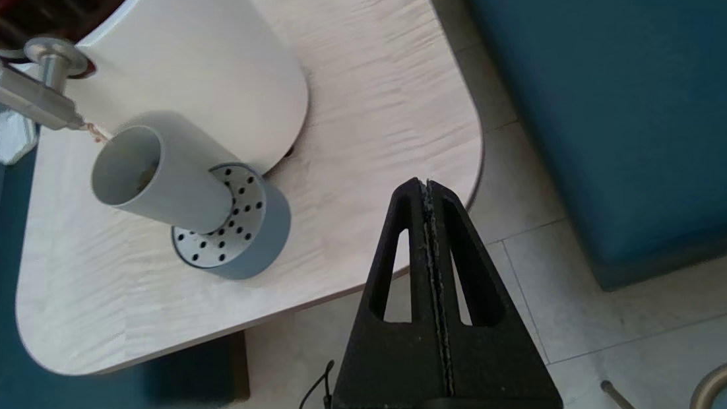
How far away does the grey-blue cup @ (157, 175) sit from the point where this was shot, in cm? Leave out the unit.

36

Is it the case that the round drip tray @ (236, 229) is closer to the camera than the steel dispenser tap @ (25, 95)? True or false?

False

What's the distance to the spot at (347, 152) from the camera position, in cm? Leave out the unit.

50

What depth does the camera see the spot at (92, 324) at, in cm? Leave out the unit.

53

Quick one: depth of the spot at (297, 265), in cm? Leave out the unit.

46

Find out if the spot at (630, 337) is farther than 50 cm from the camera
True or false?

True

